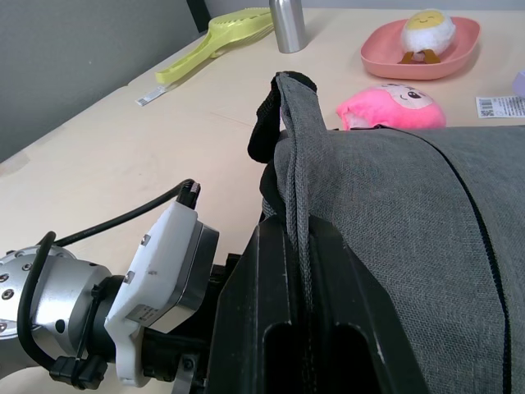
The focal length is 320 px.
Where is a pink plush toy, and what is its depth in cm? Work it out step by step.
Pixel: (393, 106)
Edge pixels: (337, 107), (438, 105)
Size in pixels = sqrt((438 - 337)^2 + (107 - 105)^2) = 101 px
Actual size: about 10.0 cm
Distance = focal length * actual size / size in pixels = 320 * 10.0 / 101 = 31.7 cm
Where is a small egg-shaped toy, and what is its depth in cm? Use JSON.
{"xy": [426, 30], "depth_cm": 43.1}
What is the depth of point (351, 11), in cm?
64.3
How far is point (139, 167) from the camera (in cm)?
43.9
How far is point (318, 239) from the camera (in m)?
0.075
